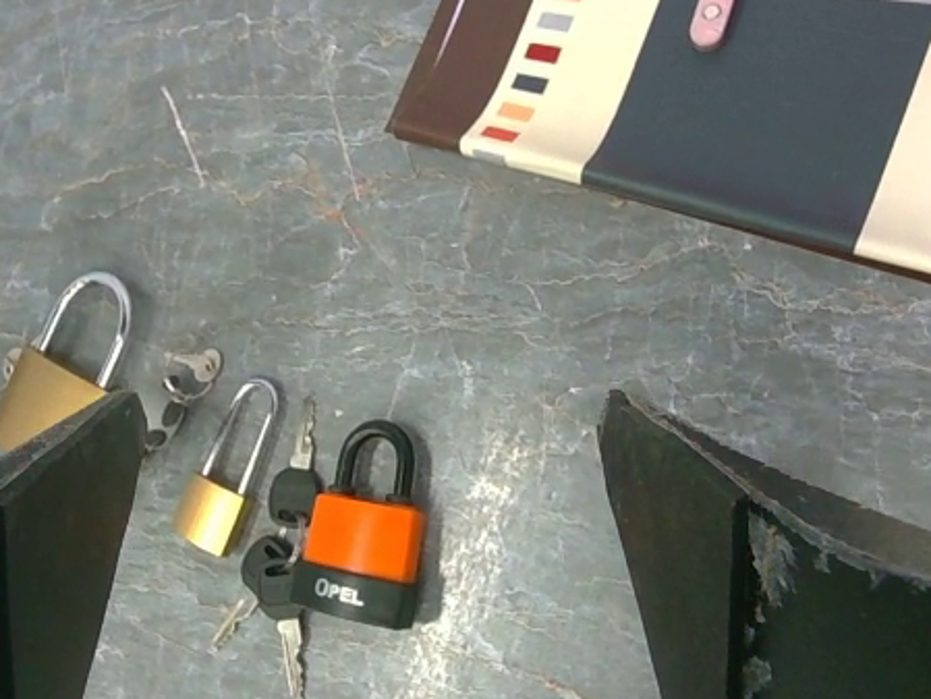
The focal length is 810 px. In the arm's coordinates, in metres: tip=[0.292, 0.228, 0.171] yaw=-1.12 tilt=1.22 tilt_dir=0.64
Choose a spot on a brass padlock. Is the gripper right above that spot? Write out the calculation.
Brass padlock: pixel (42, 395)
Spot straight below the gripper: (578, 482)
Error right in the picture ≈ -0.252 m
Error up in the picture ≈ 0.052 m
Picture right, in the arm's axes = (cos(yaw), sin(yaw)) = (cos(-1.12), sin(-1.12)) = (0.436, -0.900)
Picture up, in the arm's axes = (-sin(yaw), cos(yaw)) = (0.900, 0.436)
Move = error right × picture right + error up × picture up = -0.252 × (0.436, -0.900) + 0.052 × (0.900, 0.436) = (-0.063, 0.249) m
Goal = tip + move = (0.292, 0.228) + (-0.063, 0.249) = (0.229, 0.477) m
Length of the move = √((-0.063)² + 0.249²) = 0.257 m
Lined up (within 0.02 m)? 0.257 ≥ 0.02, so no
